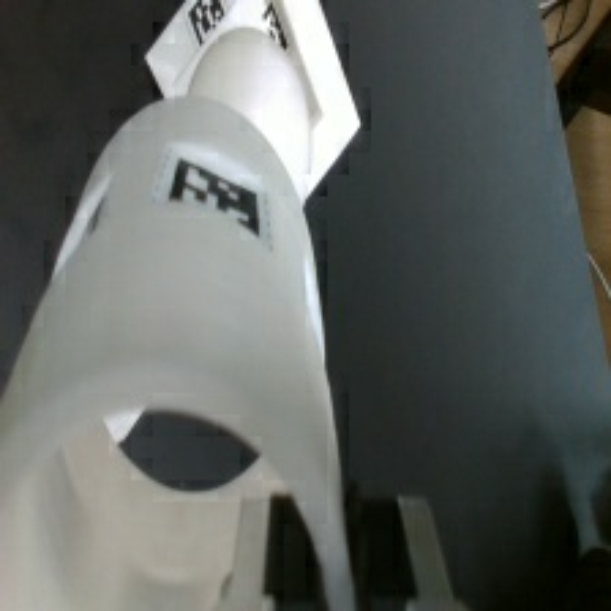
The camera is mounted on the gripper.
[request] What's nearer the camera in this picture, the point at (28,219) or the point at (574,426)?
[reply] The point at (28,219)
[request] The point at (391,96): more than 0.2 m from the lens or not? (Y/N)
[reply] Y
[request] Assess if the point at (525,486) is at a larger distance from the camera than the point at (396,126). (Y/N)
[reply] Y
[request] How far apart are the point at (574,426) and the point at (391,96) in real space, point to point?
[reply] Roughly 0.296 m
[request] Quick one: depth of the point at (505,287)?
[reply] Roughly 0.403 m
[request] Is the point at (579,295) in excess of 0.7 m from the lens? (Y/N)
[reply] N
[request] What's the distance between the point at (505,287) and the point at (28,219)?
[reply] Roughly 0.395 m
